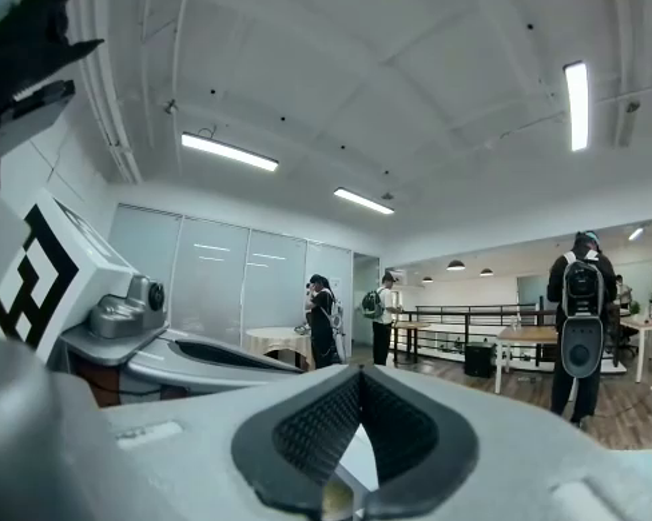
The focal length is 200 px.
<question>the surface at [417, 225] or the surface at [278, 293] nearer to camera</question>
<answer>the surface at [278, 293]</answer>
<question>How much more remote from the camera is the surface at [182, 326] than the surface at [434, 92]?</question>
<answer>about 81 centimeters</answer>
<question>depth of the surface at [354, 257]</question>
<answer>about 461 centimeters</answer>
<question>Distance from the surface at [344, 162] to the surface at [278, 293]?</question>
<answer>about 254 centimeters</answer>
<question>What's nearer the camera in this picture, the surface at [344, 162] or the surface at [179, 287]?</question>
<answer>the surface at [179, 287]</answer>
